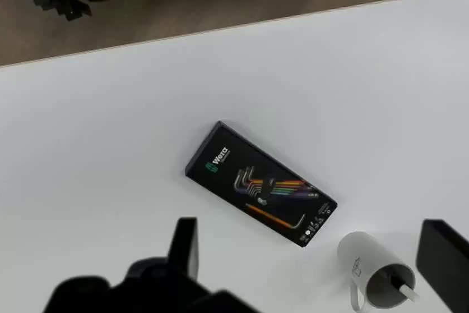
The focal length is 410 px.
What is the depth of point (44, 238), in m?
0.661
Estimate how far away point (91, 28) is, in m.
1.232
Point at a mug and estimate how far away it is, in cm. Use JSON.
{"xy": [372, 264], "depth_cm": 64.8}
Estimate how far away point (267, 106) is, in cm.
64.6
